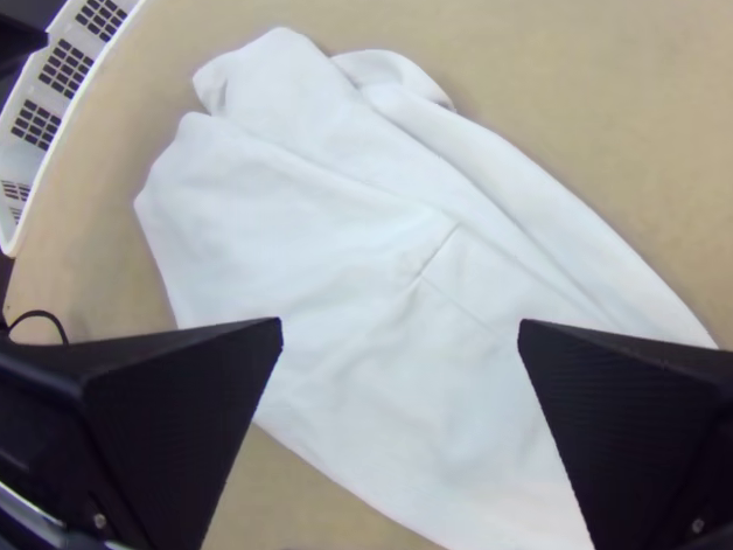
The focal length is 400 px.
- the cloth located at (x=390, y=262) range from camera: 0.233 meters
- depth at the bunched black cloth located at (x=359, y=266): Not in view
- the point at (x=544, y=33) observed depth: 0.237 meters
